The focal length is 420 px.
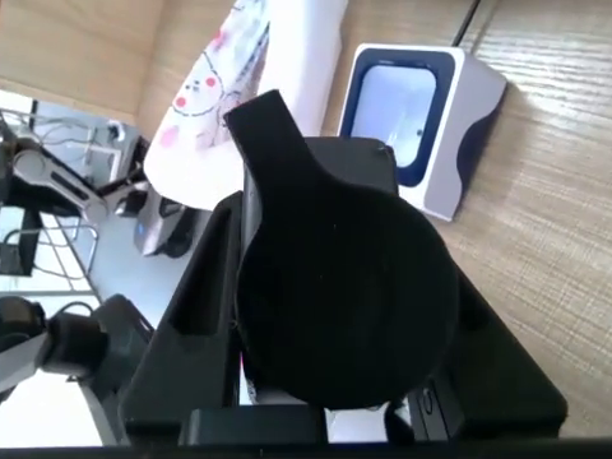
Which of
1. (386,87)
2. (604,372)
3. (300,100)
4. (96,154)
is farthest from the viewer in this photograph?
(96,154)

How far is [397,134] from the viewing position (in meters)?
0.302

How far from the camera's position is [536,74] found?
301mm

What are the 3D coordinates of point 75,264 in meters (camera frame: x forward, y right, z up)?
(2.996, -1.734, -0.265)

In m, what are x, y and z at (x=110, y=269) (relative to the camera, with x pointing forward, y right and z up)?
(2.700, -1.318, -0.271)

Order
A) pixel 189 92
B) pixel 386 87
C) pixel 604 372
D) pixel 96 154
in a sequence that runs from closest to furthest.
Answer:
pixel 604 372, pixel 386 87, pixel 189 92, pixel 96 154

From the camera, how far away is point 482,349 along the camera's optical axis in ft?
0.265

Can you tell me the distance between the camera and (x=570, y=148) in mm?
282

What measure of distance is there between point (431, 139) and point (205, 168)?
284 millimetres

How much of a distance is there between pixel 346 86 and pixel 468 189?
0.170 meters

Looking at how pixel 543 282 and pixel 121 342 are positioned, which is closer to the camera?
pixel 543 282

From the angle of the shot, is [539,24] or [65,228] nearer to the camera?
[539,24]

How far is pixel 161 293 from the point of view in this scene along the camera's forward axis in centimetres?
215.8

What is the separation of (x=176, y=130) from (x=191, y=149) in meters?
0.031

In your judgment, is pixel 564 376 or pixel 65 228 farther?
pixel 65 228

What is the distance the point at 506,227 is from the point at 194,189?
299 millimetres

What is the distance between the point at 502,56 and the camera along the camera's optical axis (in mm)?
319

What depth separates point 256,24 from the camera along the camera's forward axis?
0.498m

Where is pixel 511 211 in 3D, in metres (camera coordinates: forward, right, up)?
(0.302, 0.143, 0.013)

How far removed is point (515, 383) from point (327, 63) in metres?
0.374

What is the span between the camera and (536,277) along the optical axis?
0.287m

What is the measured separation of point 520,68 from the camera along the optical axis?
1.014 feet

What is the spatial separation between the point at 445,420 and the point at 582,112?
0.277 metres
